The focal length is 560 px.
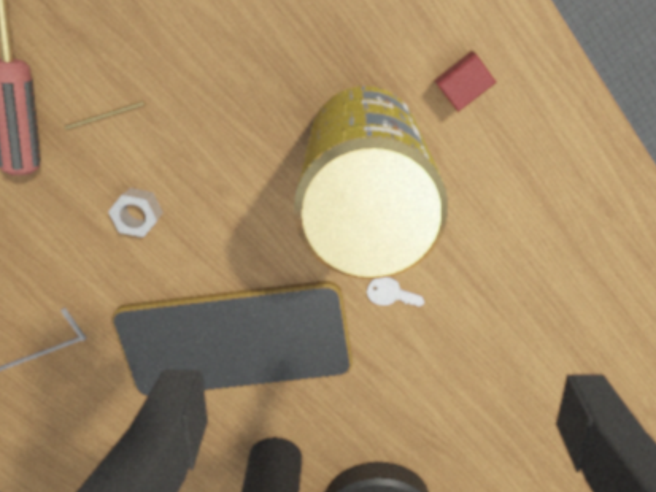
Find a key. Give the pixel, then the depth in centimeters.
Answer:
(391, 292), 38.9 centimeters

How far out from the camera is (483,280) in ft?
1.263

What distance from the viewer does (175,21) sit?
0.317m

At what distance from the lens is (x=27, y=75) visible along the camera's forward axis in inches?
12.68

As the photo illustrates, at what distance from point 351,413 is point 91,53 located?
1.015ft

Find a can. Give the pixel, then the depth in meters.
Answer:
(369, 188), 0.229 meters

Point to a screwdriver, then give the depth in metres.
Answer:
(10,92), 0.317 metres

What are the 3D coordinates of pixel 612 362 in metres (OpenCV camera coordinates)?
(0.213, 0.087, 0.413)

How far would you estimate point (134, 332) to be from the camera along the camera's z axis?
403 millimetres

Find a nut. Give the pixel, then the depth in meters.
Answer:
[131, 221], 0.368 meters

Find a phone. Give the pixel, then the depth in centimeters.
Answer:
[239, 335], 40.2 centimeters

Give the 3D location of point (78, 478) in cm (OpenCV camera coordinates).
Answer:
(-20.1, 18.7, 47.9)

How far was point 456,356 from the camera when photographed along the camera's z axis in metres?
0.414

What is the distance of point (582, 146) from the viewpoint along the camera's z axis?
34.0 cm

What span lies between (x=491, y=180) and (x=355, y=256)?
5.96 inches

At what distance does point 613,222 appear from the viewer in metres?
0.363

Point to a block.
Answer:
(466,80)

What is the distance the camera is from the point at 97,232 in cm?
37.9
